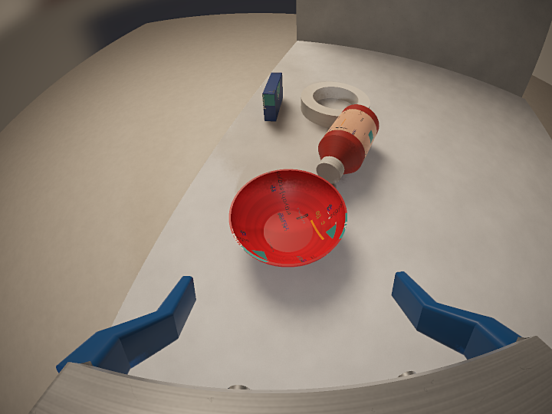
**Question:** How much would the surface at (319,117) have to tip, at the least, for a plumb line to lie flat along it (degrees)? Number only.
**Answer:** 0

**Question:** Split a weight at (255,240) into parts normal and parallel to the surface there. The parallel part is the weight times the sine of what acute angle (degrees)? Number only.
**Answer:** 40

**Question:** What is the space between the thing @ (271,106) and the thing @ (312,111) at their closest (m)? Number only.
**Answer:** 0.035

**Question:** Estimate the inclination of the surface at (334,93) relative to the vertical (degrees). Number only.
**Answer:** 0

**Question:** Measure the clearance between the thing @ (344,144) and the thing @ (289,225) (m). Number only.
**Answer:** 0.017

